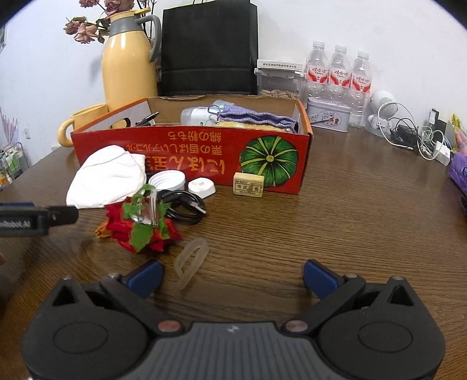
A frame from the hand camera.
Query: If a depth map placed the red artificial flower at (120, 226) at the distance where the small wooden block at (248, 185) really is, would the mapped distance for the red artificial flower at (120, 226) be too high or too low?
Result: Too high
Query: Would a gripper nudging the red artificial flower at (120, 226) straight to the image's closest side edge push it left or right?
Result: Left
